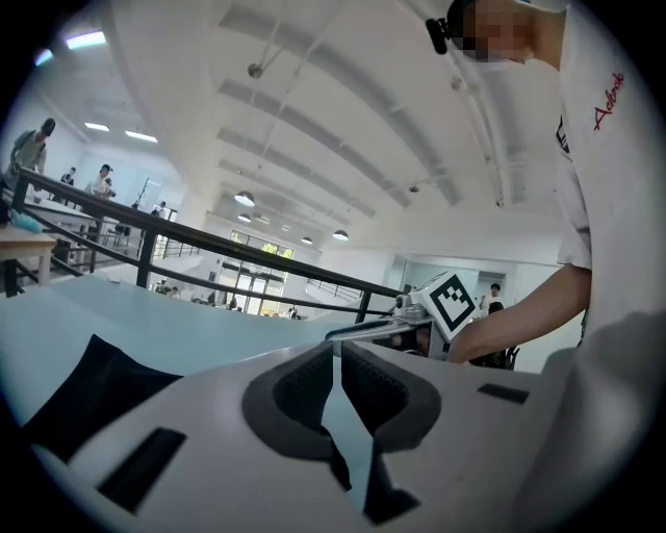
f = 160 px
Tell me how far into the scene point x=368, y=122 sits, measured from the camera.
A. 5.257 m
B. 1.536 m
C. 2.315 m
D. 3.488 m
C
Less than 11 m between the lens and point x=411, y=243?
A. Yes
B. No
A
